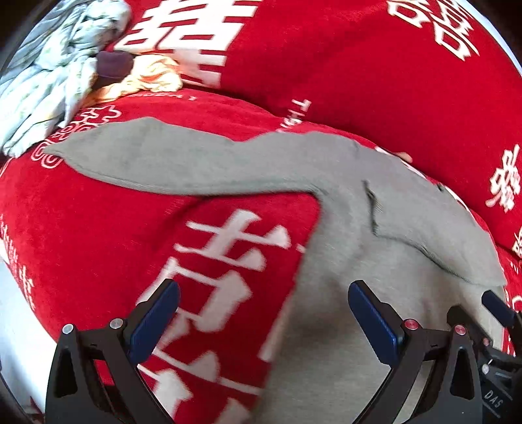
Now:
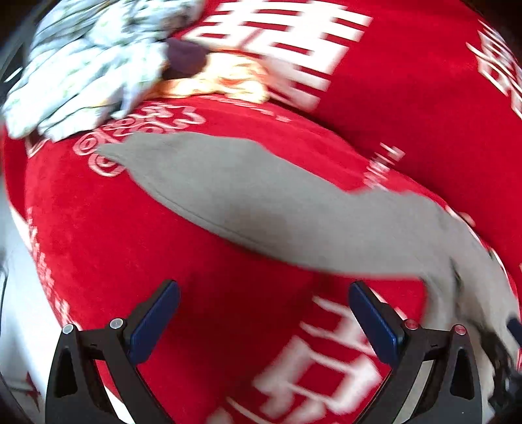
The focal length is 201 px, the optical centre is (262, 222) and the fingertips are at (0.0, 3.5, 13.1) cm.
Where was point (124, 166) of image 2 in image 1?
[62, 158]
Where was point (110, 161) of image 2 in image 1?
[53, 157]
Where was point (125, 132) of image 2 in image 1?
[66, 135]
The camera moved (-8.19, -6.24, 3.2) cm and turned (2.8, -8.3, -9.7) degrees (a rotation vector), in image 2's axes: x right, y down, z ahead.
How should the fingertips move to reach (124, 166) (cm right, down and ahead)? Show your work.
In image 1: (62, 158)
Lens distortion: too large to triangulate
Estimated depth ≈ 15.7 cm
Right of the camera ≈ -13.6 cm
Down from the camera ≈ -5.5 cm
From the fingertips = (right, down, depth) − fingertips = (-13.6, -5.5, 15.7) − (0.0, 3.5, 13.1) = (-13.6, -9.0, 2.6) cm
Between the fingers? no
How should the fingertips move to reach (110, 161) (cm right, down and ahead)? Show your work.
In image 1: (53, 157)
Lens distortion: too large to triangulate
Estimated depth ≈ 17.3 cm
Right of the camera ≈ -17.4 cm
Down from the camera ≈ -7.0 cm
From the fingertips = (right, down, depth) − fingertips = (-17.4, -7.0, 17.3) − (0.0, 3.5, 13.1) = (-17.4, -10.5, 4.2) cm
Between the fingers? no
